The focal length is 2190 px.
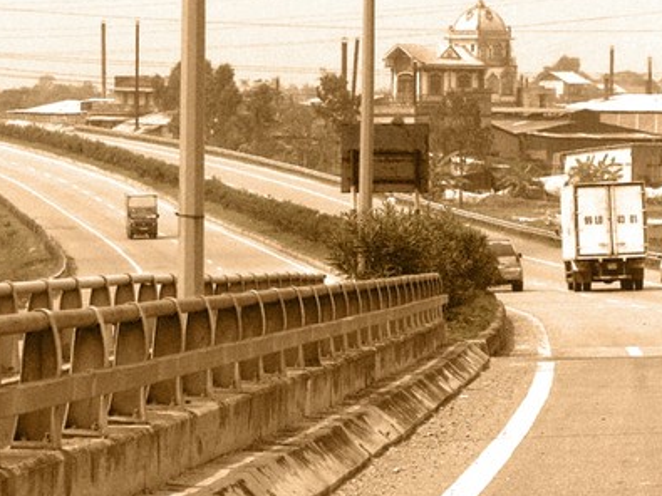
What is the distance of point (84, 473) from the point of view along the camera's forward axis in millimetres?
10960

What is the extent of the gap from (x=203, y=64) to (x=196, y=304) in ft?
12.0

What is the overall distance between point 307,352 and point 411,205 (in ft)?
93.3

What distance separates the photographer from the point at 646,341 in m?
38.8

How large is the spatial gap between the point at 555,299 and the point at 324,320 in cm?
4720

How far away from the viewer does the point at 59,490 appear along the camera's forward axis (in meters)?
10.5

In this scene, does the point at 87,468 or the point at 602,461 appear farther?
the point at 602,461

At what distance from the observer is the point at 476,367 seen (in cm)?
2932

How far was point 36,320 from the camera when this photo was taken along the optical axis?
10778 millimetres

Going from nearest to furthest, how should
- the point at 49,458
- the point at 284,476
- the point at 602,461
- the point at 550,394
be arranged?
1. the point at 49,458
2. the point at 284,476
3. the point at 602,461
4. the point at 550,394

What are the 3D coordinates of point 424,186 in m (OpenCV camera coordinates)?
(1.81, -1.18, 42.24)

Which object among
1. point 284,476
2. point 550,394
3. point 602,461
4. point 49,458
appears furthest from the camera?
point 550,394

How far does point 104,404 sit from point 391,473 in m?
4.98

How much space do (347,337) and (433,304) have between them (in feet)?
31.4

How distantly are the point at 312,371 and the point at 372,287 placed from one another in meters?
6.34

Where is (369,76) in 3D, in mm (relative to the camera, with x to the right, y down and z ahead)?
(683, -3043, 38806)

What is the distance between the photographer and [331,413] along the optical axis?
724 inches

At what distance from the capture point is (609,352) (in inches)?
1370

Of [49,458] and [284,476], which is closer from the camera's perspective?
[49,458]

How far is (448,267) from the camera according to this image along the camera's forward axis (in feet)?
136

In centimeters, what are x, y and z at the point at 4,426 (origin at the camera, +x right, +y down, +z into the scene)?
(-163, 89, 1091)

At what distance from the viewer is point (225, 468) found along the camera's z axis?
13.6m

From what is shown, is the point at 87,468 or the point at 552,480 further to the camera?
the point at 552,480
